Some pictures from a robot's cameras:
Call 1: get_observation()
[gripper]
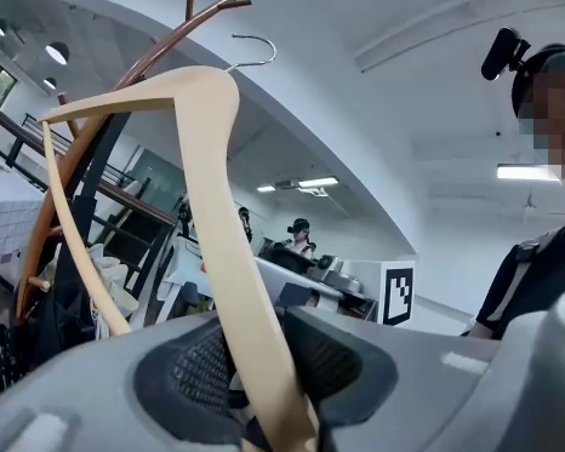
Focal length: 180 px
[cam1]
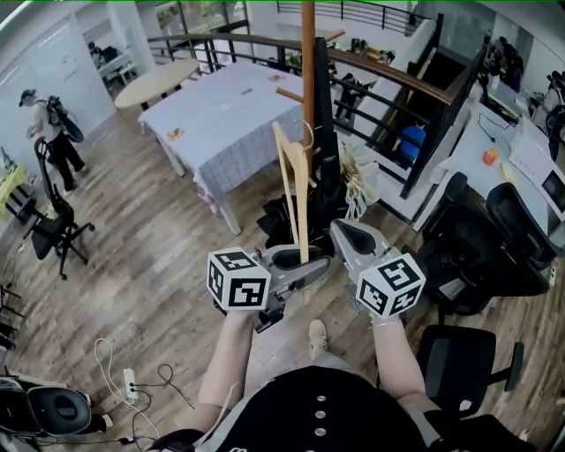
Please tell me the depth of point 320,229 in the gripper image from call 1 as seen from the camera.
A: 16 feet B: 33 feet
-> A
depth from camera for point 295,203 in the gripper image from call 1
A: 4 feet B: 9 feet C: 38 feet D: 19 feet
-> D
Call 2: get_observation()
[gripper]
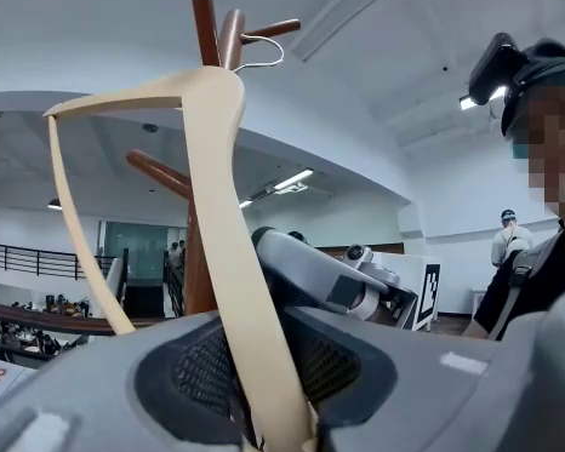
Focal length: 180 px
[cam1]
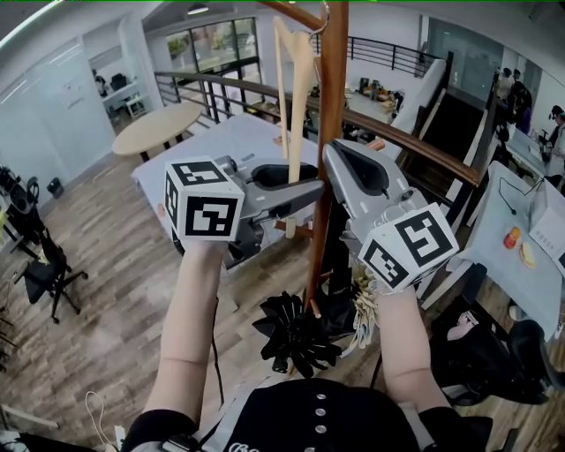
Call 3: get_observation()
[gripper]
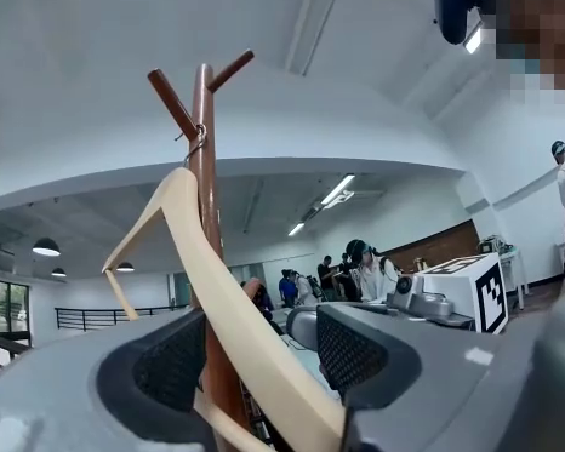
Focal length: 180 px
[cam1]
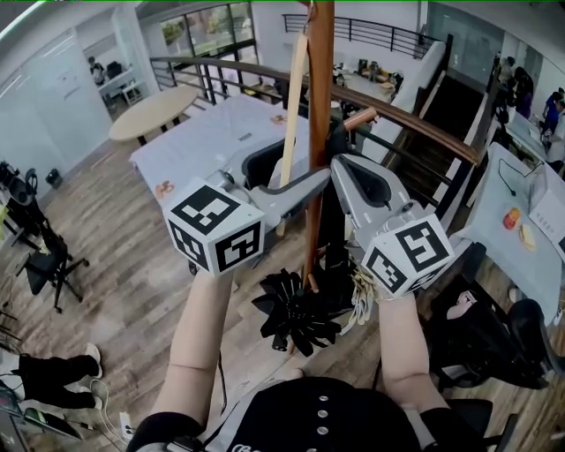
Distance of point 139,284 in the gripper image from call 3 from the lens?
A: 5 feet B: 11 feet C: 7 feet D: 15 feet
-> D
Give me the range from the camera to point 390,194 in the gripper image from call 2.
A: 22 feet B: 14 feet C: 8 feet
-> C
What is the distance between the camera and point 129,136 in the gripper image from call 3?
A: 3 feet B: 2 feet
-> A
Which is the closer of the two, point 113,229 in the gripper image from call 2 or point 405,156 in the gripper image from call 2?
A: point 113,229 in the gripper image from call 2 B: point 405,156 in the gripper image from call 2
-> B
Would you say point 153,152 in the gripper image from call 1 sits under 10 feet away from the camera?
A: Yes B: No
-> B
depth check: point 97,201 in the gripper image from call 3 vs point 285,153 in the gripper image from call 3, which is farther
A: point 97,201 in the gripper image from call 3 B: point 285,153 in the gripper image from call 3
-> A
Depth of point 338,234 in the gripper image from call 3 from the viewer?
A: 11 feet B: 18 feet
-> B
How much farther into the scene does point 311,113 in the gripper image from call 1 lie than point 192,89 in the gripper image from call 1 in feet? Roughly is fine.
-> 4 feet
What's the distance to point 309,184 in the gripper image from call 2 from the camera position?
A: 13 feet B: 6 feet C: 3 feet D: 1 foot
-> A
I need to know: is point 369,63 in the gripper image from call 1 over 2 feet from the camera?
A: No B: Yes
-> B
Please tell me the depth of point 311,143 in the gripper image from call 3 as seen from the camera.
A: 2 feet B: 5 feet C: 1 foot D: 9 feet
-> B
